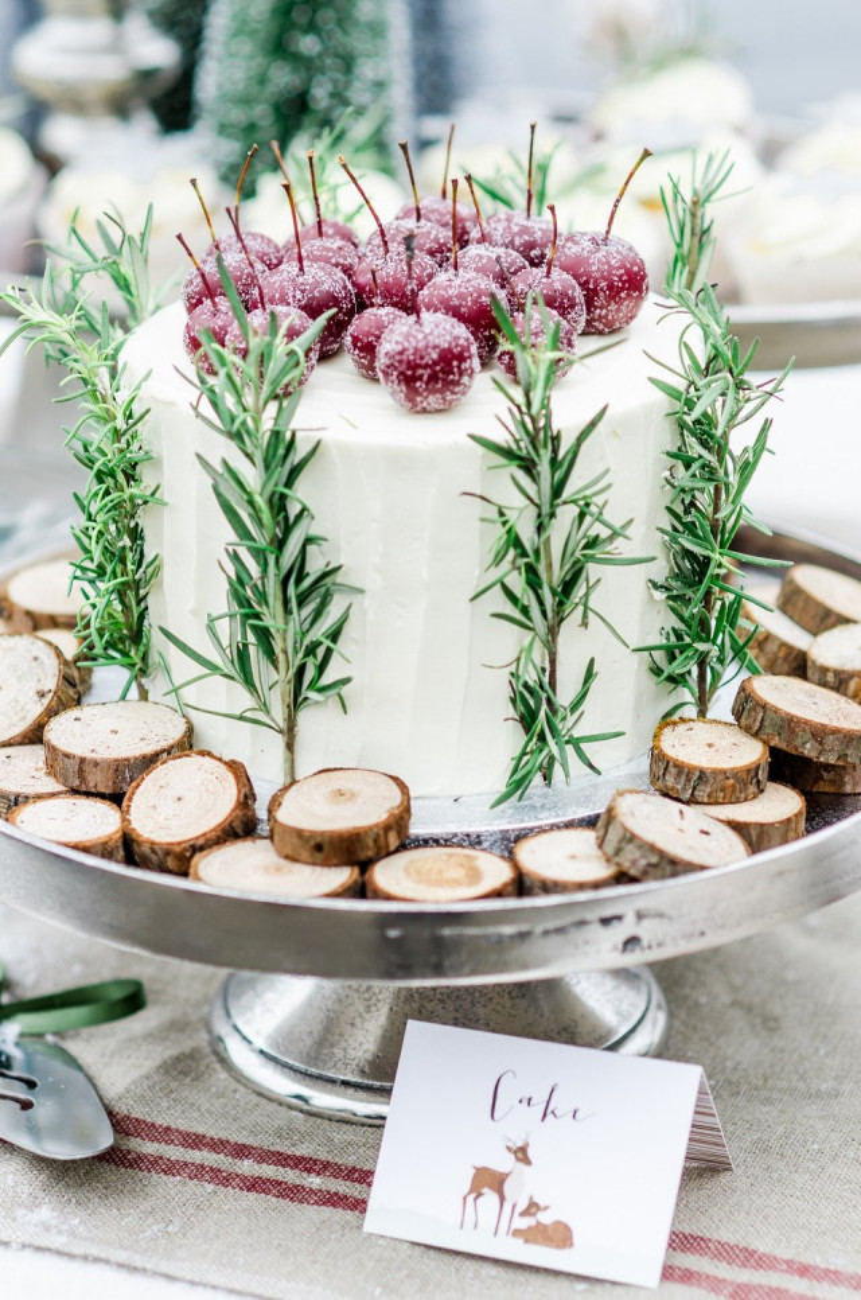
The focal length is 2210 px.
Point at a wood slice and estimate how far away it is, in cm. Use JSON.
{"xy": [271, 872], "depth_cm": 60.2}
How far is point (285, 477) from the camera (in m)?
0.603
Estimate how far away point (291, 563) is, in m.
0.611
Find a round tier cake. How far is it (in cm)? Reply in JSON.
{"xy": [415, 563], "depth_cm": 61.7}
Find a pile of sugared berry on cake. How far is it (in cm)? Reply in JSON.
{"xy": [417, 288], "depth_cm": 63.8}
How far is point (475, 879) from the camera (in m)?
0.599
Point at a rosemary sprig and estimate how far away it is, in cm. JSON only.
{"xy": [706, 462], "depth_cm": 63.9}
